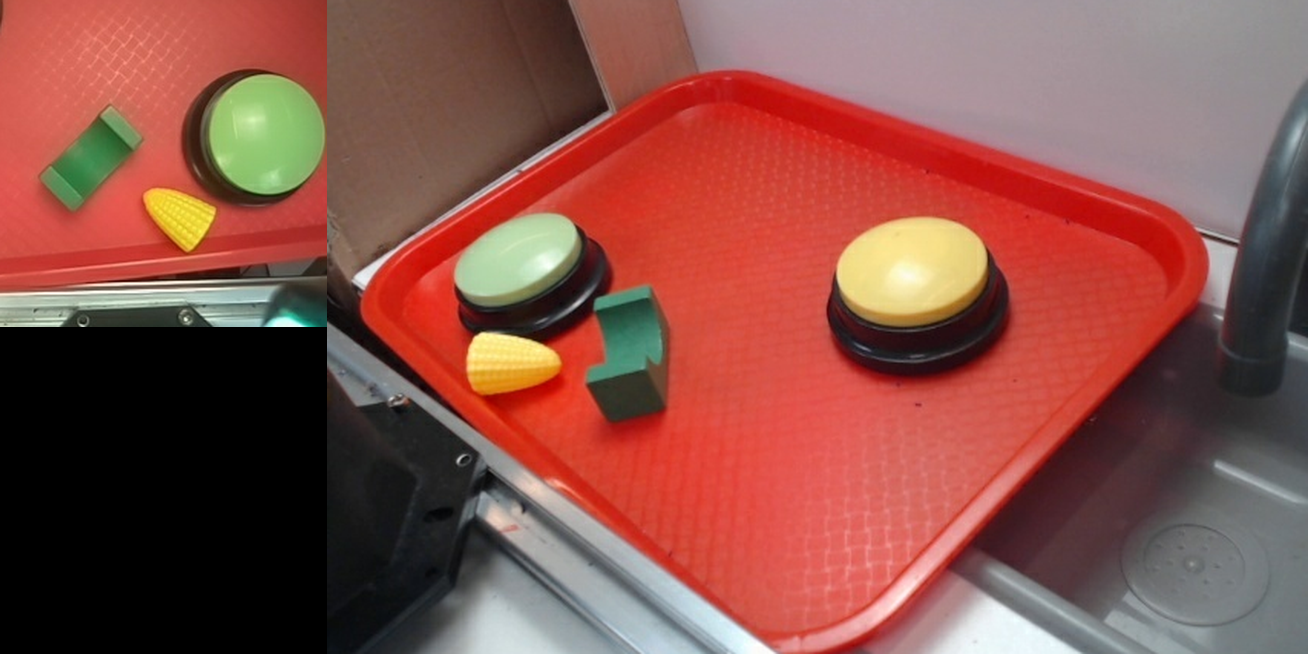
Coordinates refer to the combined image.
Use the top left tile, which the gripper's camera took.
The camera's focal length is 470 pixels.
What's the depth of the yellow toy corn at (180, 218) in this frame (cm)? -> 28.0 cm
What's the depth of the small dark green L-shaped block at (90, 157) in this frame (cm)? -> 28.6 cm
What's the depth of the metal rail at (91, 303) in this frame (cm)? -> 28.3 cm
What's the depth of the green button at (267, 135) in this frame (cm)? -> 26.9 cm
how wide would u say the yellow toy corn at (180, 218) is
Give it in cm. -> 2.7 cm
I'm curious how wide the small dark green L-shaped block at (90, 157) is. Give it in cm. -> 3.0 cm
